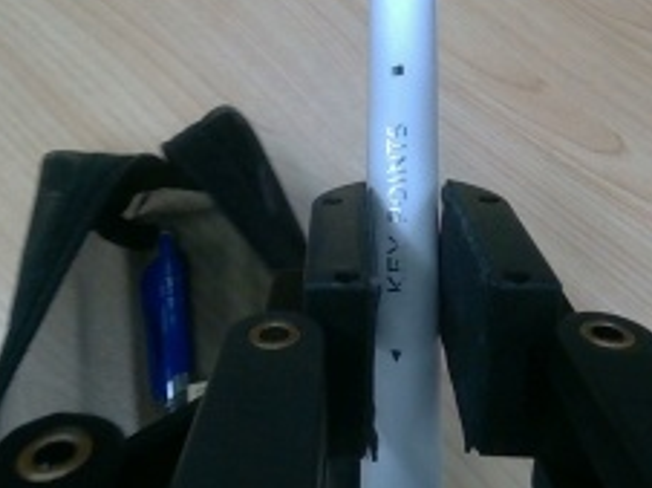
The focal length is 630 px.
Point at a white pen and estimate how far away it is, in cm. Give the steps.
Position in the image: (405, 82)
Edges: (370, 210), (437, 210)
Apparent size = 437 - 370 = 67 px
Physical size ≈ 1.1 cm
Depth = focal length · physical size / apparent size = 630 · 1.1 / 67 = 10.3 cm
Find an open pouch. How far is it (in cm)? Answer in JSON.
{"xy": [93, 298], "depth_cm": 23.2}
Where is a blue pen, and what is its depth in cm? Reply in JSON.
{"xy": [165, 333], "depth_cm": 21.9}
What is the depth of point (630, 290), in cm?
23.1
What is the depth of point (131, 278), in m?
0.23
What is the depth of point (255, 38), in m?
0.28
